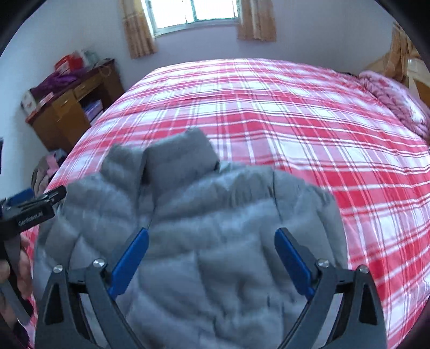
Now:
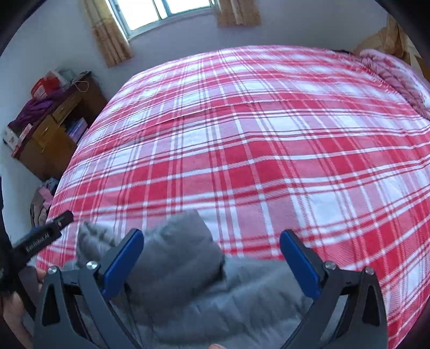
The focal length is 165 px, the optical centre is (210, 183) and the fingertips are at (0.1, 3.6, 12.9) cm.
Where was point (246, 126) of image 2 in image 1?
[244, 106]
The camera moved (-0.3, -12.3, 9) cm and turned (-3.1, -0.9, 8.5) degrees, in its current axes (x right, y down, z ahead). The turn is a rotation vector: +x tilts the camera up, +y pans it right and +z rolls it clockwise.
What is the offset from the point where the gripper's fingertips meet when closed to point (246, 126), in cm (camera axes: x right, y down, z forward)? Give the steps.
Same point in image 1: (244, 106)
Lens distortion: too large to triangulate
Depth by eye ≈ 26.8 cm
Right of the camera ≈ 6.1 cm
Down from the camera ≈ -9.8 cm
From the fingertips = (right, down, depth) - fingertips = (6.1, -9.8, 26.8) - (0.1, 3.6, 12.9) = (6.0, -13.4, 13.9) cm
Is that point where the fingertips would close? no
